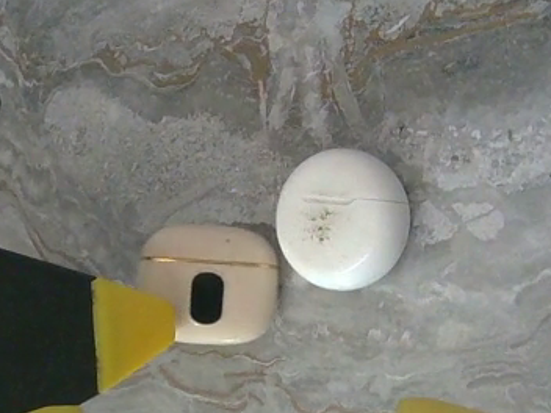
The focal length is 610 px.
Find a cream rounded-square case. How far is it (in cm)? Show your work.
Pixel: (208, 283)
Endpoints: (138, 284), (276, 284)
Size in pixels = 276 - 138 = 138 px
Real size ≈ 5.5 cm
Distance from the camera = focal length × real size / size in pixels = 610 × 5.5 / 138 = 24.3 cm
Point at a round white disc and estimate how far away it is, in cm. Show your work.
Pixel: (343, 216)
Endpoints: (343, 149), (343, 290)
Size in pixels = 290 - 149 = 141 px
Real size ≈ 4.8 cm
Distance from the camera = focal length × real size / size in pixels = 610 × 4.8 / 141 = 20.8 cm
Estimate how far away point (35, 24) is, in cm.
38.0
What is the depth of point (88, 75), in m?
0.340
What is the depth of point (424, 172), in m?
0.210
